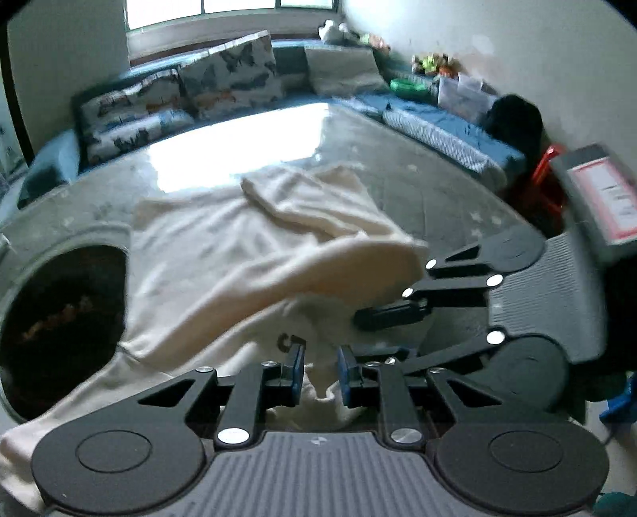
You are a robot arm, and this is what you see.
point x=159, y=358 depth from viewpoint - 19.3 centimeters
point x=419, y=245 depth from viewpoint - 24.0 centimeters
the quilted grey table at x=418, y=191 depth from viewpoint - 37.2 centimeters
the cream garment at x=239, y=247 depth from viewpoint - 28.2 centimeters
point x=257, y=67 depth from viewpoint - 144.3 centimeters
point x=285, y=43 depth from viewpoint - 157.4 centimeters
